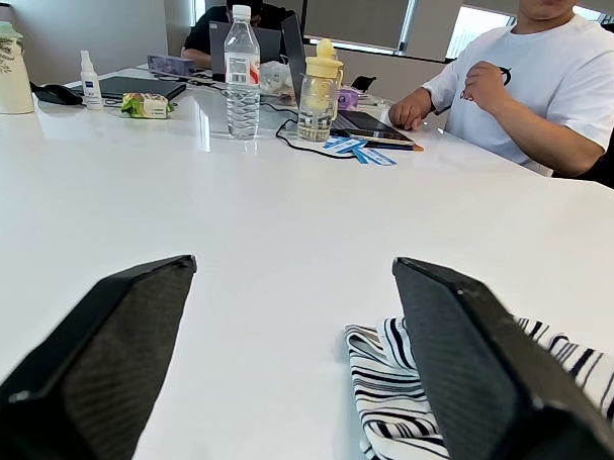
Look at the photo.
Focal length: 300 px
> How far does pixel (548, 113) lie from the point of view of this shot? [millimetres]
about 789 mm
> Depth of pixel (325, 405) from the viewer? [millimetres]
about 181 mm
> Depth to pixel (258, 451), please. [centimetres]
about 15.6 cm
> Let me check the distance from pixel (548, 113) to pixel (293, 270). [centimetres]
about 85.6 cm
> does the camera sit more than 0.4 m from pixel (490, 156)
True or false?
true
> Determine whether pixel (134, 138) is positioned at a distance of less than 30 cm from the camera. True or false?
false
